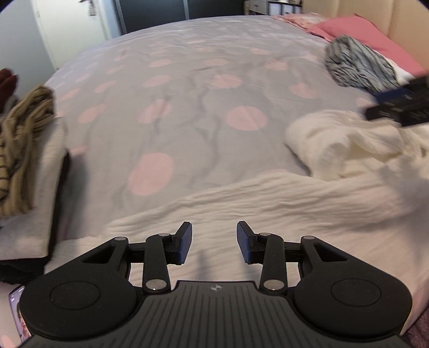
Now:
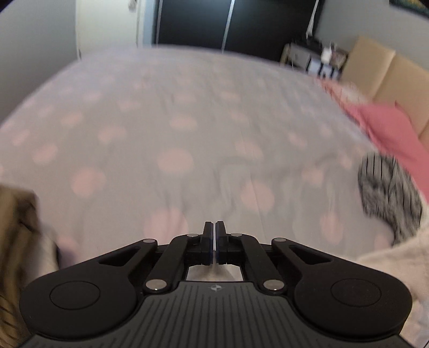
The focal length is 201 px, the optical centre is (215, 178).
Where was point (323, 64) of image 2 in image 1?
[282, 4]
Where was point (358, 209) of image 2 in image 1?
[329, 81]
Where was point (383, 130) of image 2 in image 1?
[346, 34]
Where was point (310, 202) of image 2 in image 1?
[276, 79]
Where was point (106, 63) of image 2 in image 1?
[86, 58]
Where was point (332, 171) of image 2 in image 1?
[296, 62]
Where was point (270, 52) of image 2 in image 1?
[234, 10]
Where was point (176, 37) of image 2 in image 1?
[143, 24]
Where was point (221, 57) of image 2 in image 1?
[185, 22]
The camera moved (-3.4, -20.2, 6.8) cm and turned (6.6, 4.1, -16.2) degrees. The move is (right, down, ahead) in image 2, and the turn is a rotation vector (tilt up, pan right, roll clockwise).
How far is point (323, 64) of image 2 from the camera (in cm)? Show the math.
Same point in image 1: (282, 4)
Lens distortion: too large to triangulate
Depth ~ 134.0 cm
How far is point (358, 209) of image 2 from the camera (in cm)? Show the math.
Same point in image 1: (329, 81)
Lens distortion: too large to triangulate
Depth ~ 42.0 cm
